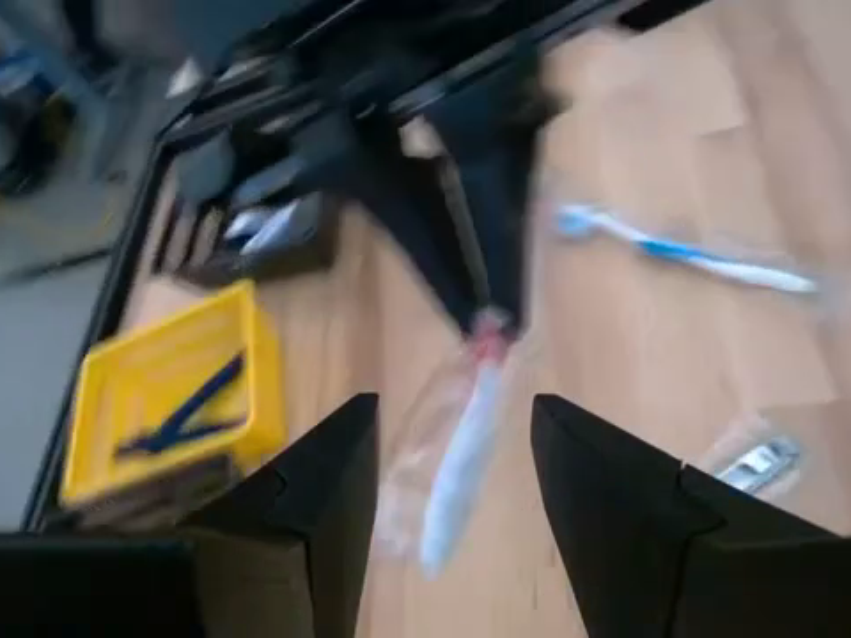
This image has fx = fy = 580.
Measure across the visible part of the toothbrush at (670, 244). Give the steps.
Actual span ≈ 14.7 cm
Edge pixels: (557, 215), (814, 282)
Span in pixels = √((814 − 557)² + (282 − 215)²) = 266 px
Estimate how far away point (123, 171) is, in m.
2.420
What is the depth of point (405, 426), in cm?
36.1
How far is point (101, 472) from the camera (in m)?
0.398
